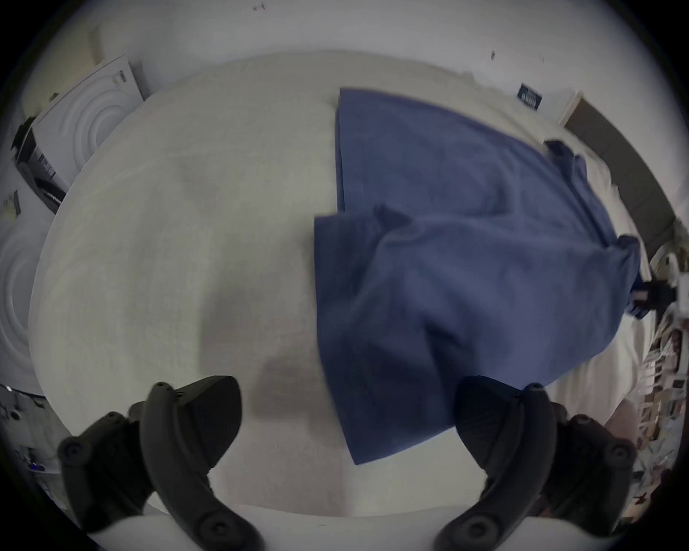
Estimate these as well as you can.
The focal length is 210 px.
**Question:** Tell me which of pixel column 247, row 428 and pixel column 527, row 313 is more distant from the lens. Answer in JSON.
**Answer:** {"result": "pixel column 527, row 313"}

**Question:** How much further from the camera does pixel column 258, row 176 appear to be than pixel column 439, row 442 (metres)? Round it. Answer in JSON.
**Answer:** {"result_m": 0.06}

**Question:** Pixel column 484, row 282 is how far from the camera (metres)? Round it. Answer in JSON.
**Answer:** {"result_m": 0.12}

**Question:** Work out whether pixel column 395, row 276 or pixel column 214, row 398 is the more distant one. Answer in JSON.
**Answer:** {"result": "pixel column 395, row 276"}

